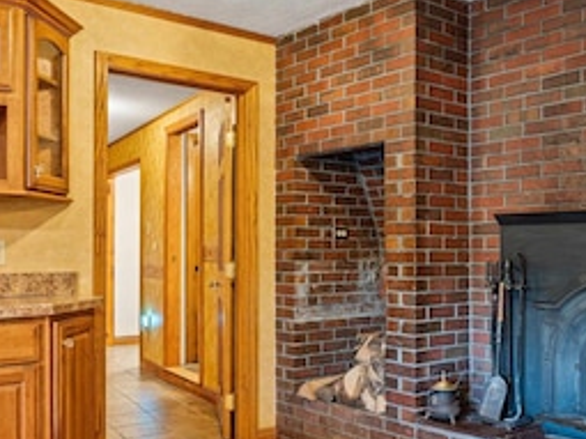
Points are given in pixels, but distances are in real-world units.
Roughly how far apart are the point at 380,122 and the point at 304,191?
75cm

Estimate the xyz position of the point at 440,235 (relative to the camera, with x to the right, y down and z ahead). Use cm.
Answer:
(73, 9, 333)

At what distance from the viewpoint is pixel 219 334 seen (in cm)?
437

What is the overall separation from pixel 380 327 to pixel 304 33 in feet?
6.05

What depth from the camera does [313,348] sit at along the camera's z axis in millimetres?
3962

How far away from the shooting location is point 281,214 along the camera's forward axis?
158 inches

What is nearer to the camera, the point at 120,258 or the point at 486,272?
the point at 486,272

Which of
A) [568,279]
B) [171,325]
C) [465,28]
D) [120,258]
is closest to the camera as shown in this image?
[568,279]

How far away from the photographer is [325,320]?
401cm

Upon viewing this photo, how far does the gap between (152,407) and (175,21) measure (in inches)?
109

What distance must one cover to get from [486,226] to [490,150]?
378mm

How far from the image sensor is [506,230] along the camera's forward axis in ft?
10.7

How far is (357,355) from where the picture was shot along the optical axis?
12.6ft

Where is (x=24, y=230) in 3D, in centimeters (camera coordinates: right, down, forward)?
(-126, 6, 322)

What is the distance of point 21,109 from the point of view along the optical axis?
2955 millimetres

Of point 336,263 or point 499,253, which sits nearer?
point 499,253

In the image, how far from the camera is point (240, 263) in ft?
13.2

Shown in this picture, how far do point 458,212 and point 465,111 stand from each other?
0.52 metres

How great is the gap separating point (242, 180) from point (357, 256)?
85 centimetres

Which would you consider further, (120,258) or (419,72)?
(120,258)

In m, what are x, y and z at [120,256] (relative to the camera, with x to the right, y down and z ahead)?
(-2.13, 0.48, 8.45)

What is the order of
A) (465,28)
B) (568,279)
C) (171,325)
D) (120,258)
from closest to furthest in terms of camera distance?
(568,279)
(465,28)
(171,325)
(120,258)

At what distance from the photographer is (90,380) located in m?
3.03
